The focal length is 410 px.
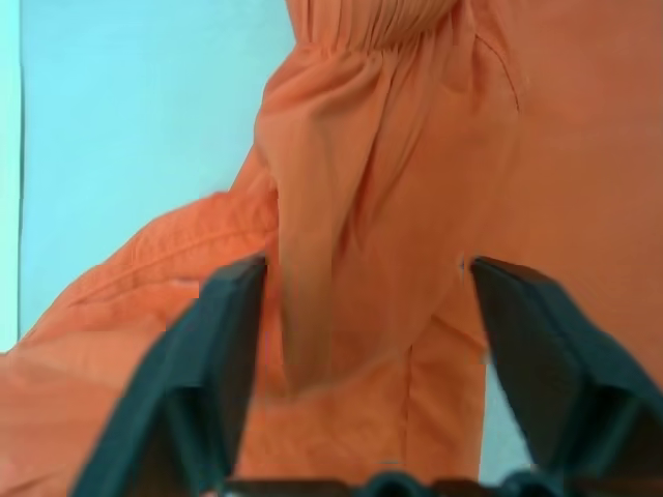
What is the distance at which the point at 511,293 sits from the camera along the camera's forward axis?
86mm

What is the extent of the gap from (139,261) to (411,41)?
121mm

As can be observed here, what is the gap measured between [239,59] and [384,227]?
5.56 inches

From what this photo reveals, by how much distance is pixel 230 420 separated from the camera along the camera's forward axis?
7.2 cm

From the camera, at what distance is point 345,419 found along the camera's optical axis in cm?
13.8

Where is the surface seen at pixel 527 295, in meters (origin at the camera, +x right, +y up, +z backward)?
(0.039, -0.009, -0.079)

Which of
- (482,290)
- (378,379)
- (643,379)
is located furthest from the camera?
(378,379)

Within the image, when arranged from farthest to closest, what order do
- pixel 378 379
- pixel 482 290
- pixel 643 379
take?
pixel 378 379 > pixel 482 290 > pixel 643 379

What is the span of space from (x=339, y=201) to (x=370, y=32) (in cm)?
5.3

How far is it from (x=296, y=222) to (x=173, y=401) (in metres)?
0.056

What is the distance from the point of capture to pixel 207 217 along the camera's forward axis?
5.59 inches

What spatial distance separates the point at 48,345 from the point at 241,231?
3.50 inches

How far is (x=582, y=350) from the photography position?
0.068m

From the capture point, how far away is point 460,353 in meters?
0.141

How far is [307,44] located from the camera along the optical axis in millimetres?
130

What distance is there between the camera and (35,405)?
0.155 meters

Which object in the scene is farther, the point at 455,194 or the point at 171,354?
the point at 455,194

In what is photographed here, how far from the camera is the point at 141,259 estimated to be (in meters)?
0.147

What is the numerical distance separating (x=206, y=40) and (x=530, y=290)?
0.216 meters

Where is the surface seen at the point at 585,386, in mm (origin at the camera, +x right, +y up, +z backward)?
(41, -22, -64)

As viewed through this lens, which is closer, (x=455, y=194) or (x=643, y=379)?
(x=643, y=379)

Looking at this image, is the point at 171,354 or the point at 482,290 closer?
the point at 171,354

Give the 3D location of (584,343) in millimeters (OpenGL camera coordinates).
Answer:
(44, -16, -69)
